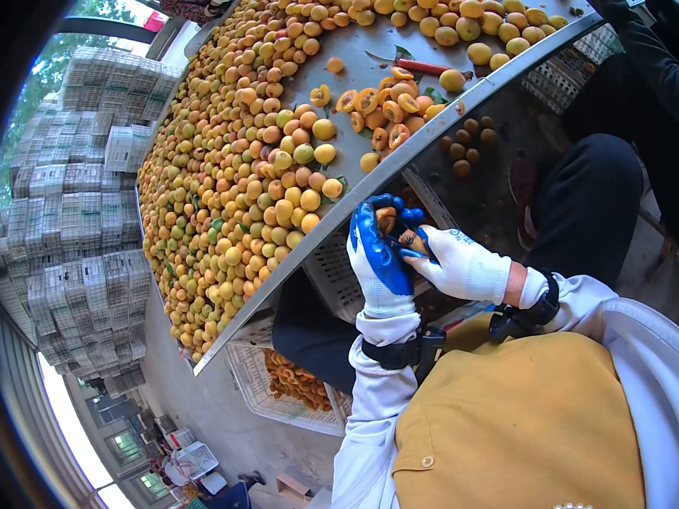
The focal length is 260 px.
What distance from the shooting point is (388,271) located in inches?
11.70

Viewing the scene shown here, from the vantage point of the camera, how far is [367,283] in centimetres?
30.3

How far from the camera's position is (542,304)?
0.22 m

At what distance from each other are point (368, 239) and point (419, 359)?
0.575 feet

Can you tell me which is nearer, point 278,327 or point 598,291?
point 598,291

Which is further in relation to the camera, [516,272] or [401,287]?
[401,287]

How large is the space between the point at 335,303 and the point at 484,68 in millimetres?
620

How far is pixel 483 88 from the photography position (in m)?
0.27

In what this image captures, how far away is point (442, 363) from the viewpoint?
29.8cm

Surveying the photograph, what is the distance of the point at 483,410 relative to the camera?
18.0 cm

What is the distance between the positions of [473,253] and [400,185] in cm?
52.4

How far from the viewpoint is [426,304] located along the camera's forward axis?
0.80m

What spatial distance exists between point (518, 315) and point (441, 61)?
421mm

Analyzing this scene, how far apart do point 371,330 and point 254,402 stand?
0.99 m

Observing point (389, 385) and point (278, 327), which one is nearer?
point (389, 385)

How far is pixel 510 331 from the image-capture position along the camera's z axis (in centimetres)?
24.9

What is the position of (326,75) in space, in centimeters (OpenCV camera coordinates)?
(-4.3, -37.2, 45.4)

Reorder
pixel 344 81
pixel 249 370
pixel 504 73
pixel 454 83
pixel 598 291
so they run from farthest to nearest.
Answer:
pixel 249 370 > pixel 344 81 > pixel 454 83 > pixel 504 73 > pixel 598 291

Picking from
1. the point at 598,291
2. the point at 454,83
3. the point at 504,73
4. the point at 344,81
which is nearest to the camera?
the point at 598,291

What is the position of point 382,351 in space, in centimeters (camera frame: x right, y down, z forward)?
(5.1, 12.3, 31.1)

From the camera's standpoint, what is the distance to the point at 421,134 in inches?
12.79

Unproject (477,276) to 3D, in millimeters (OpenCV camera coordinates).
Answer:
(149, 24, 255)

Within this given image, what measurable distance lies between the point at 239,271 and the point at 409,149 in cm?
45.5
